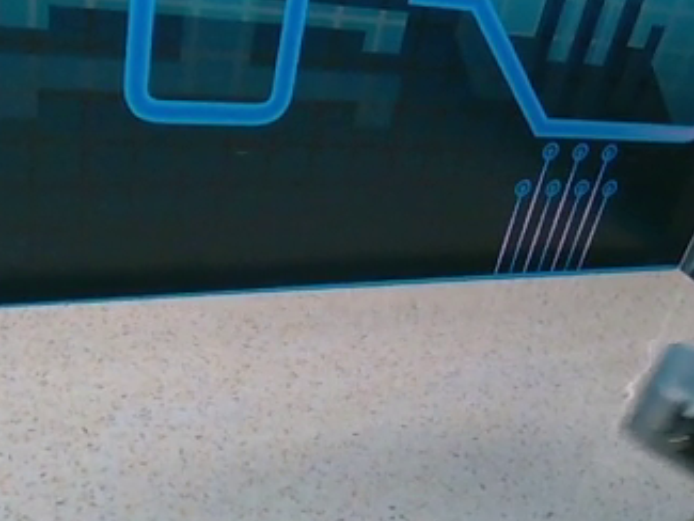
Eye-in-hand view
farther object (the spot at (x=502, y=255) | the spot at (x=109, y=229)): spot at (x=502, y=255)
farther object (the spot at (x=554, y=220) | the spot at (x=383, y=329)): spot at (x=554, y=220)
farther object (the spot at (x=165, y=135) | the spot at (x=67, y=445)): spot at (x=165, y=135)
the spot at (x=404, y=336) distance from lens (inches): 27.7
